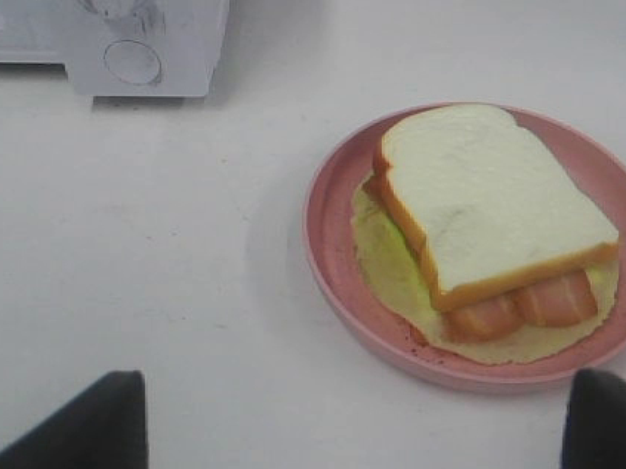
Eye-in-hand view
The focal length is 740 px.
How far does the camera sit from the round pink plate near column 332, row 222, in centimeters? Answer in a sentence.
The round pink plate near column 332, row 222 lies at roughly 45.7 cm from the camera.

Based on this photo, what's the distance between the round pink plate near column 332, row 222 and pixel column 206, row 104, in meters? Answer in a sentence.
The round pink plate near column 332, row 222 and pixel column 206, row 104 are 0.152 m apart.

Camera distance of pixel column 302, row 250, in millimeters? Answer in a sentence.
The distance from the camera to pixel column 302, row 250 is 457 mm.

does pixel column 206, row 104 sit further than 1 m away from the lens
no

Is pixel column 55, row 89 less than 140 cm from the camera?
yes

